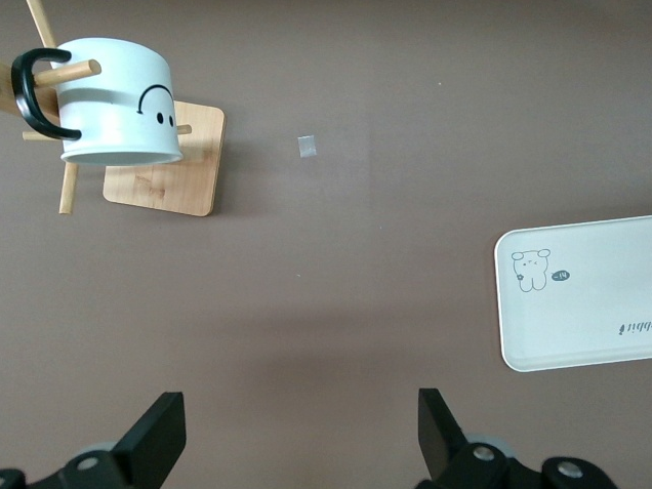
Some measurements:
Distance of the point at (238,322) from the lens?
60.4 centimeters or so.
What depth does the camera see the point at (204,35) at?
58.1 centimeters, roughly.
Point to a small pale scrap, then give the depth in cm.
(308,147), 59.0 centimeters
